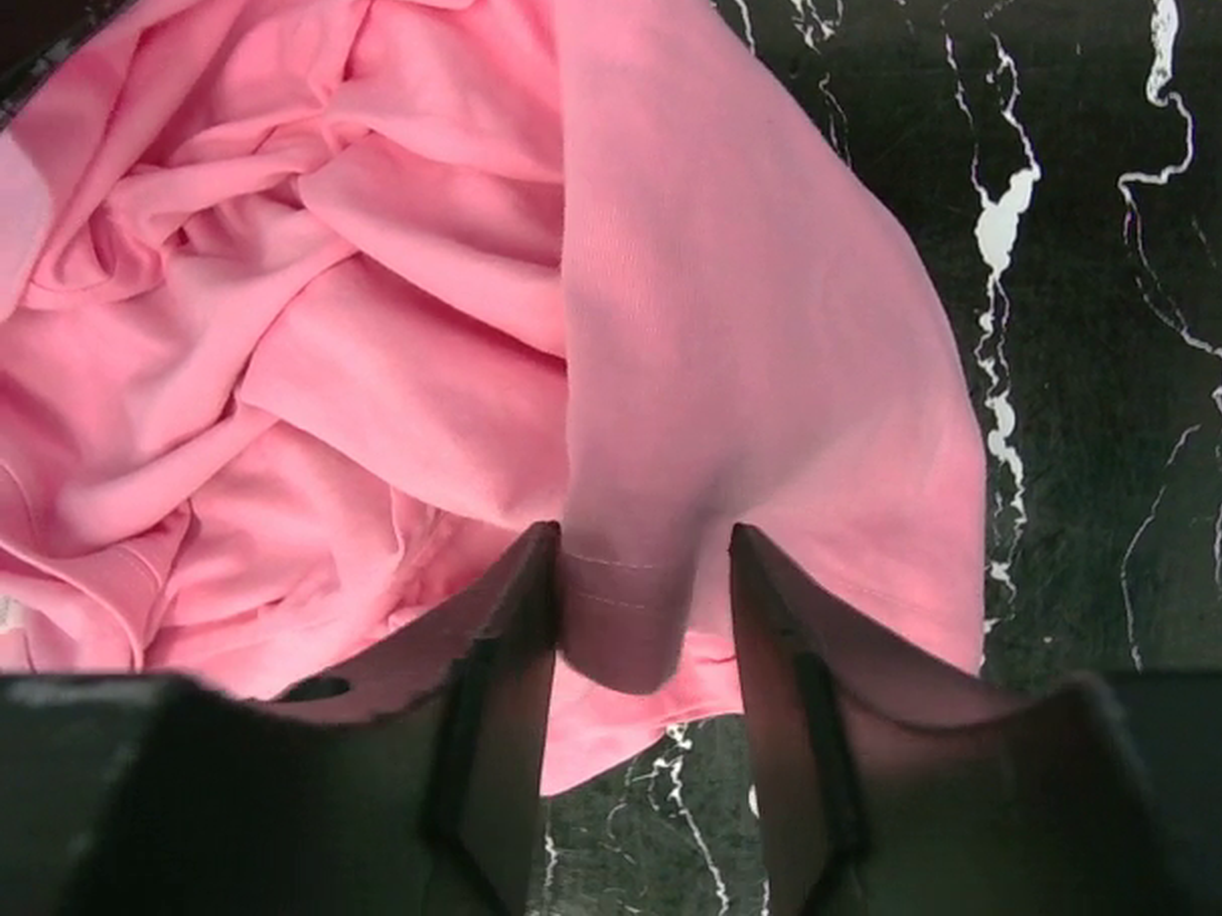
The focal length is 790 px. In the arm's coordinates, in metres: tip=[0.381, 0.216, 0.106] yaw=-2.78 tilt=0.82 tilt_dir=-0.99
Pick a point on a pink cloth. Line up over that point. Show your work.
Pink cloth: at (409, 256)
Where the gripper would land: (643, 544)
Offset right in the image: about -0.075 m
Offset up in the image: about 0.064 m
Image right, in the arm's axes = (cos(yaw), sin(yaw)) = (cos(-2.78), sin(-2.78)) = (-0.935, -0.354)
Image up, in the arm's axes = (-sin(yaw), cos(yaw)) = (0.354, -0.935)
Move = offset right * image right + offset up * image up = -0.075 * (-0.935, -0.354) + 0.064 * (0.354, -0.935) = (0.093, -0.033) m
Goal = tip + move = (0.381, 0.216) + (0.093, -0.033) = (0.474, 0.183) m
Distance to move = sqrt(0.093^2 + (-0.033)^2) = 0.099 m
Lined up already (within 0.02 m)? 0.099 >= 0.02, so no
